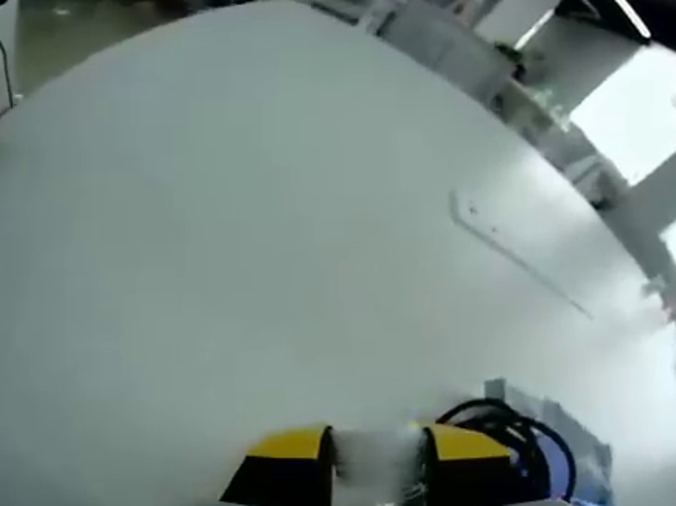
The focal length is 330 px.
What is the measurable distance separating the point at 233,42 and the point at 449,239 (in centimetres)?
38.7

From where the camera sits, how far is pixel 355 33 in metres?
0.663

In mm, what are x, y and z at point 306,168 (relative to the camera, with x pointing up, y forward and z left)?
(72, 276, 27)

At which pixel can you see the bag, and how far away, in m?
[585, 480], 0.192 m

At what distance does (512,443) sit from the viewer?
15.6 cm

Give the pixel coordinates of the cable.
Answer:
[508, 426]

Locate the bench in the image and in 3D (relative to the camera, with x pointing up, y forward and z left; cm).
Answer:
[196, 247], at (0.5, 18.8, 8.6)

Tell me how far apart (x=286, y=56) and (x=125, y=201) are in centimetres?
33.8

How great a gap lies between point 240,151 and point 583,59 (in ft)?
17.551

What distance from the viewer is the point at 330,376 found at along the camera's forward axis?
7.00 inches

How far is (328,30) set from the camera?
0.591 m

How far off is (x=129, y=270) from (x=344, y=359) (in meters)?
0.137

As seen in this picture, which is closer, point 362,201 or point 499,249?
point 362,201

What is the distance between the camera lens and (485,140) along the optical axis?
58.1 cm

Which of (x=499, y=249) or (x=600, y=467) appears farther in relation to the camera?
(x=499, y=249)

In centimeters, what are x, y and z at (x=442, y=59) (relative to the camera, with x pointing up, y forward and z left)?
(69.1, 97.8, -34.3)

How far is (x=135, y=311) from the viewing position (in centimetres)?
15.0

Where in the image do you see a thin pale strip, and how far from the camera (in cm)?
[513, 250], 36.5 cm

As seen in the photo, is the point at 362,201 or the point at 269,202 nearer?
the point at 269,202

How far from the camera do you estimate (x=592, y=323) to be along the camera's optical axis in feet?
1.260

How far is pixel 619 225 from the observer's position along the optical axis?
2.138m
